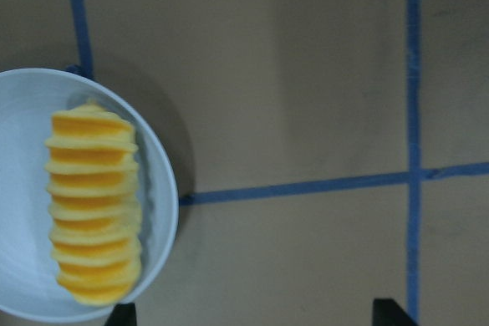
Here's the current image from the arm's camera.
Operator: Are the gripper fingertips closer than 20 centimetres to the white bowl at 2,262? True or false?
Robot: False
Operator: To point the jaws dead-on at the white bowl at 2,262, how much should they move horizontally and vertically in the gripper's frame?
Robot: Left: 19.6 centimetres; down: 3.7 centimetres
